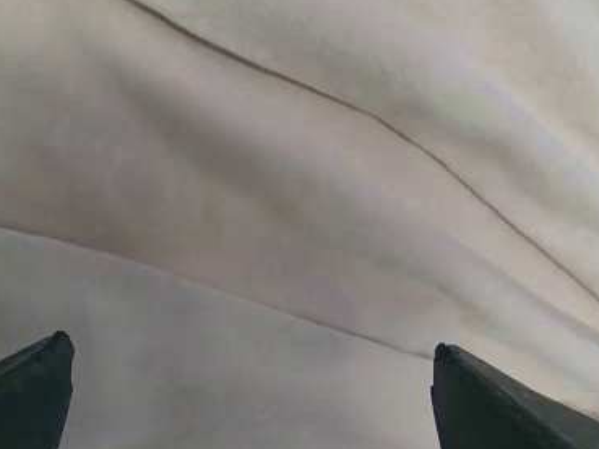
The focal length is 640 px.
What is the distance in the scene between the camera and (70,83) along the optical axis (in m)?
0.16

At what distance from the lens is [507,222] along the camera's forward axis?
0.764ft

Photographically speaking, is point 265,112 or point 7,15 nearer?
point 7,15

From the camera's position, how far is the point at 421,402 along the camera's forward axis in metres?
0.23

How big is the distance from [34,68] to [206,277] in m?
0.07

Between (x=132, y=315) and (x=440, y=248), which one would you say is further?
(x=440, y=248)

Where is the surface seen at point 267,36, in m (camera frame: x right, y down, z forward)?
(-0.009, -0.052, 0.182)

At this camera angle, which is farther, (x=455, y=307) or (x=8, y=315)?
(x=455, y=307)

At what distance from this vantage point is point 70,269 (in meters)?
0.17

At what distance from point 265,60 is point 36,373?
0.345 feet

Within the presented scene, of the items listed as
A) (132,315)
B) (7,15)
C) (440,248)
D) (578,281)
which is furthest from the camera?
(578,281)

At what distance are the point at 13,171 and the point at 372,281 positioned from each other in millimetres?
115

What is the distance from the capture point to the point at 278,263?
19.8 centimetres

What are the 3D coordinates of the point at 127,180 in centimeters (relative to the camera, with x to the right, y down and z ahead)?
(-4.7, -1.2, 17.4)

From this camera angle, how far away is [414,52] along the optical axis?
199 mm

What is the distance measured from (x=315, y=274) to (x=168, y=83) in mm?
74

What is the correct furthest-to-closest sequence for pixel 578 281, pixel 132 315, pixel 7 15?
pixel 578 281 > pixel 132 315 > pixel 7 15

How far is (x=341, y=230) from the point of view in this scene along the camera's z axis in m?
0.20

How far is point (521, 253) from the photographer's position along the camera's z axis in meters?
0.24

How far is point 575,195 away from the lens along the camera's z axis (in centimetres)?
23.6

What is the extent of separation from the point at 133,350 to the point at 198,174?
2.18 inches

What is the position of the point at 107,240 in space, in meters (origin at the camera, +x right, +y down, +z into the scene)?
(-0.053, 0.005, 0.175)

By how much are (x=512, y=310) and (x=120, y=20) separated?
6.57 inches
